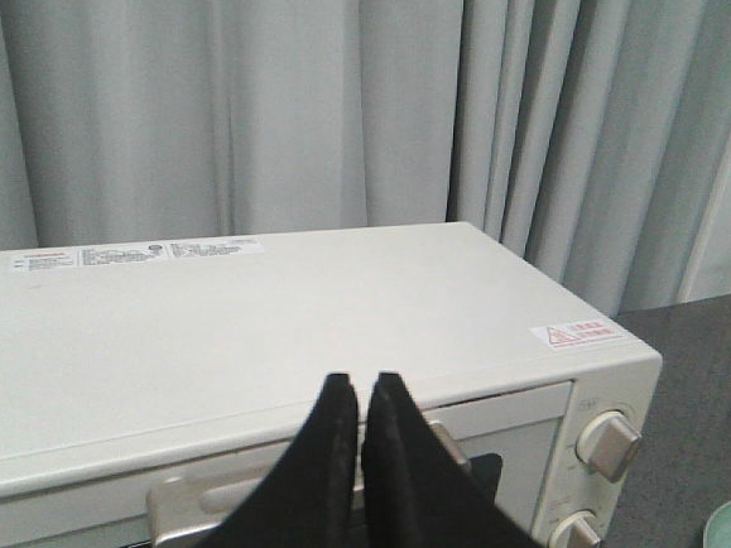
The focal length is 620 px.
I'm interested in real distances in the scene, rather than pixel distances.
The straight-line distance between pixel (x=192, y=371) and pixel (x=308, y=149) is 10.7 inches.
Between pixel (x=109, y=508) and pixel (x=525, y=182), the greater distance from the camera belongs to pixel (x=525, y=182).
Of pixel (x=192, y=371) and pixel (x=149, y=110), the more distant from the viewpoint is pixel (x=149, y=110).
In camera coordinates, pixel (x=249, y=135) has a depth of 19.9 inches.
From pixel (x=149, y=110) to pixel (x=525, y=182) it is 16.4 inches.
